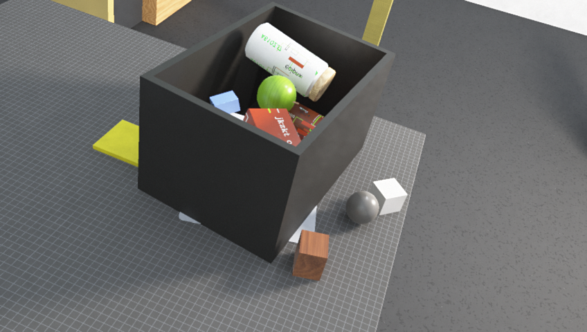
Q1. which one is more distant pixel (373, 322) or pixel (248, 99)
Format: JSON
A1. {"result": "pixel (248, 99)"}

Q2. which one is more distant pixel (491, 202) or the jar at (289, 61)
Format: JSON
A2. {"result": "pixel (491, 202)"}

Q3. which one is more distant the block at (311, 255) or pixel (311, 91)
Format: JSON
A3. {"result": "pixel (311, 91)"}

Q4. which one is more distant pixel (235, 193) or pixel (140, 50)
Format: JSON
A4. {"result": "pixel (140, 50)"}

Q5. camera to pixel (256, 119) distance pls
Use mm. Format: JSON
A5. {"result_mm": 831}

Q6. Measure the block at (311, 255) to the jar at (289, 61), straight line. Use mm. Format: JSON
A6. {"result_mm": 329}

